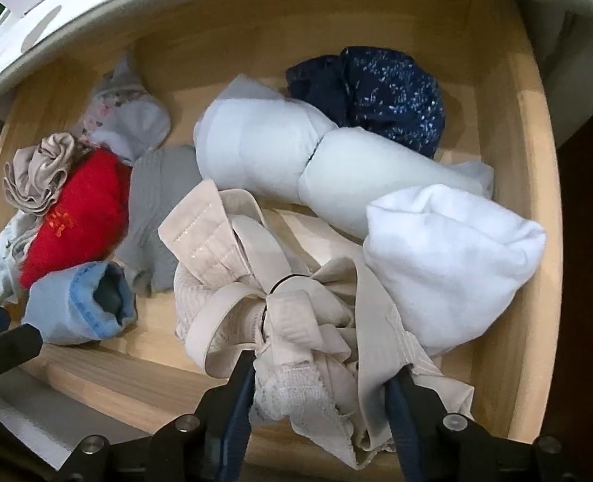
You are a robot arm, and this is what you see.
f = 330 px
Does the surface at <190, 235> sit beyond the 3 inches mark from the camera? yes
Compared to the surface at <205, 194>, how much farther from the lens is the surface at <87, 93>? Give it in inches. 4.9
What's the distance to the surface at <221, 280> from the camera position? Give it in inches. 5.8
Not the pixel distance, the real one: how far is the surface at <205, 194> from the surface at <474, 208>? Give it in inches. 4.9
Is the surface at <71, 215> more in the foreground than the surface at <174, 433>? no
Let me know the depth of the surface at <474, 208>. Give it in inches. 5.1
